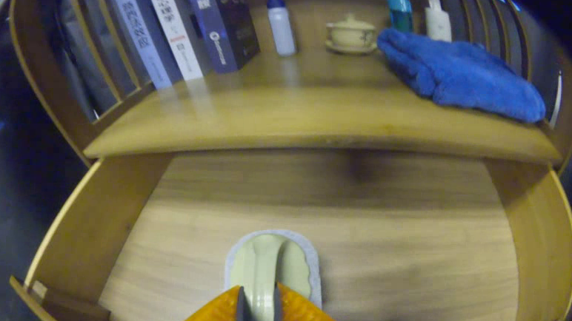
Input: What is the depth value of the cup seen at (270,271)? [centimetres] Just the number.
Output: 13.2
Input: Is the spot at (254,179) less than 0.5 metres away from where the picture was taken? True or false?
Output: True.
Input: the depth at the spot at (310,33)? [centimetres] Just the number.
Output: 41.1
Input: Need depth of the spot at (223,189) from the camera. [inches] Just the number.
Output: 11.7
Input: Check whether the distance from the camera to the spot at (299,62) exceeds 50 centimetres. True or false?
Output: False.
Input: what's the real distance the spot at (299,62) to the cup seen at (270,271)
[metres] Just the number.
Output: 0.321
